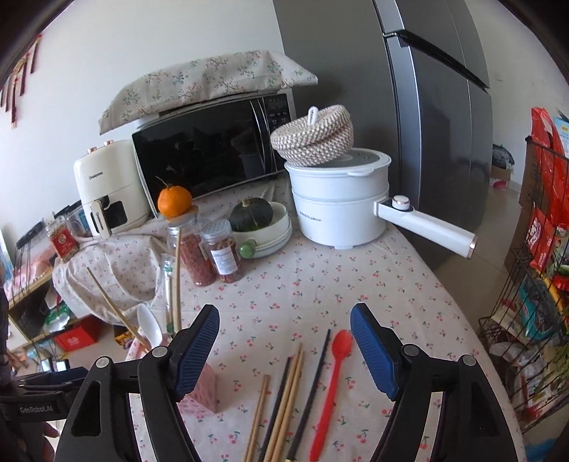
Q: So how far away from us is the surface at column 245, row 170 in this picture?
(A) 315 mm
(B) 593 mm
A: (B)
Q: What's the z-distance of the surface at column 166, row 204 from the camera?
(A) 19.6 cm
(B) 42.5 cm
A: (B)
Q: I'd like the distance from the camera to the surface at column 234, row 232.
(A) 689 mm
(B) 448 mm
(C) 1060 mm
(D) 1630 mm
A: (B)
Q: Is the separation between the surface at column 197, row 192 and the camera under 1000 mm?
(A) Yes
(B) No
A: (A)
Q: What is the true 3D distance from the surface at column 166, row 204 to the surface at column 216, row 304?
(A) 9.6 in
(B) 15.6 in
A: (A)
